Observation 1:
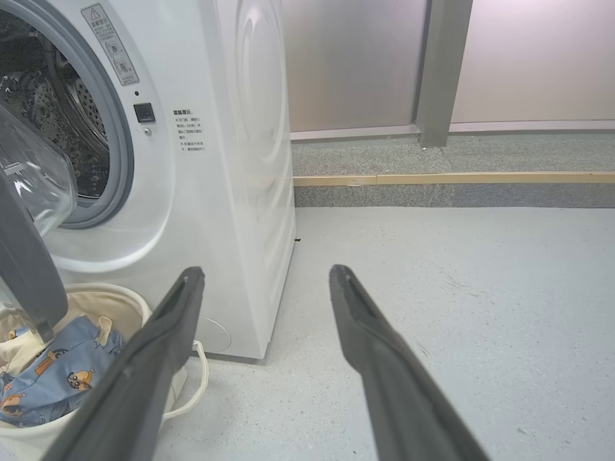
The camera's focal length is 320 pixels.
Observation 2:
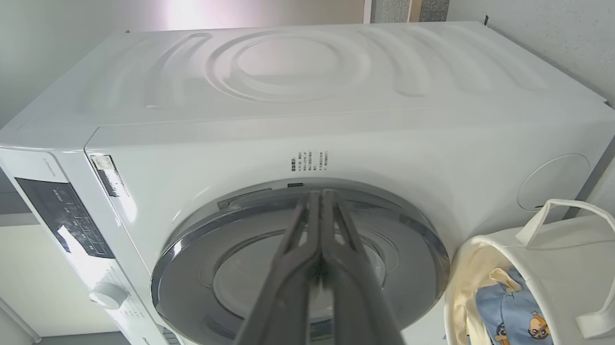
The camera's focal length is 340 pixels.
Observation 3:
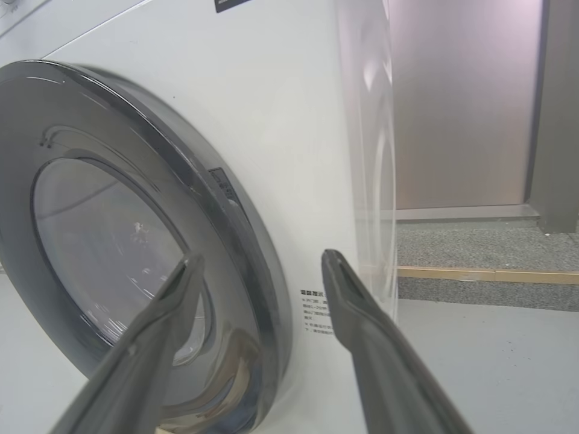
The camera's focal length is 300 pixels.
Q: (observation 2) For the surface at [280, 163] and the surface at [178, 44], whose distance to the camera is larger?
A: the surface at [178, 44]
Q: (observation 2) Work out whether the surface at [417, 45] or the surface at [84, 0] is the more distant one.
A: the surface at [84, 0]
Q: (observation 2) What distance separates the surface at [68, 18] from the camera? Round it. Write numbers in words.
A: one hundred fourteen centimetres
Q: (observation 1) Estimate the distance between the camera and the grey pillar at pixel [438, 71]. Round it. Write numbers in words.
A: one hundred eleven centimetres
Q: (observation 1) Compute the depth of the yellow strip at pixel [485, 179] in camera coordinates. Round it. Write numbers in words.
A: one hundred four centimetres
